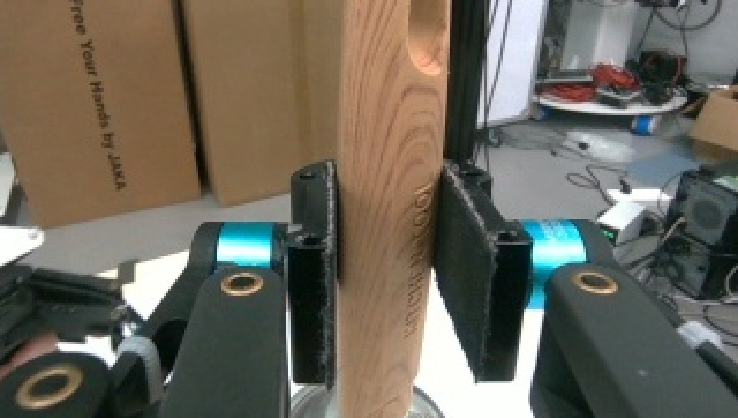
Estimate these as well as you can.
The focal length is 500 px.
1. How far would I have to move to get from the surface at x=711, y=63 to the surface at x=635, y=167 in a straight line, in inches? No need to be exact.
Approximately 51 inches
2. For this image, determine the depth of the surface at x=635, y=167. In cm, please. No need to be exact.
Approximately 243 centimeters
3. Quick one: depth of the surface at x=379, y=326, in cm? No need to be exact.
Approximately 12 centimeters
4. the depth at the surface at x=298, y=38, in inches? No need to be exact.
Approximately 72 inches
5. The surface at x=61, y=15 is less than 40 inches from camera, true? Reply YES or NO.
NO
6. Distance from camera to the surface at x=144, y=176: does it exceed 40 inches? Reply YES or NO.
YES
